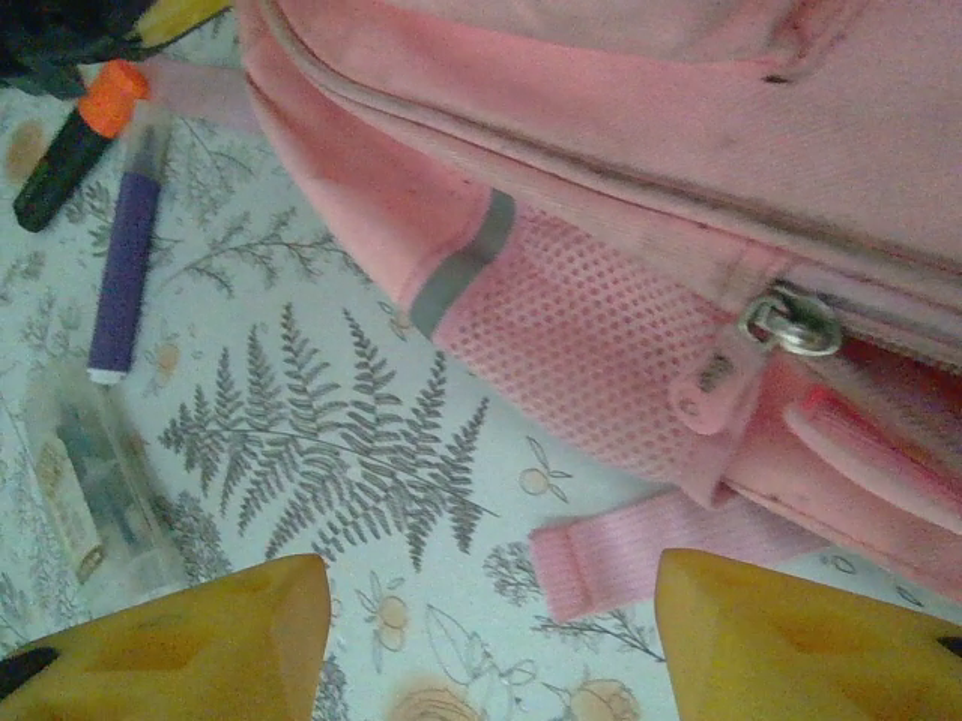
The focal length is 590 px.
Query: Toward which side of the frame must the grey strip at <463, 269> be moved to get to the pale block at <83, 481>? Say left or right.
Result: Left.
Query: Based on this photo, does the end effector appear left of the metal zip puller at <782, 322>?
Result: Yep.
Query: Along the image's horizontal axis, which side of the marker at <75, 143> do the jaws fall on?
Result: Right.
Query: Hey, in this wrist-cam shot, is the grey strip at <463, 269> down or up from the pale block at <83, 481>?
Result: Up.
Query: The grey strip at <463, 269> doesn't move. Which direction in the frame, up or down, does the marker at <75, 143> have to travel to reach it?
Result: Down.
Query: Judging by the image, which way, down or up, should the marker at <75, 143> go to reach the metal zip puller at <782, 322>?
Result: Down.
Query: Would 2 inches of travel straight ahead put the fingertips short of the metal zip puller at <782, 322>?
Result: Nope.
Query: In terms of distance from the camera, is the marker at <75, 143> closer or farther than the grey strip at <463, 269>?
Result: Farther.
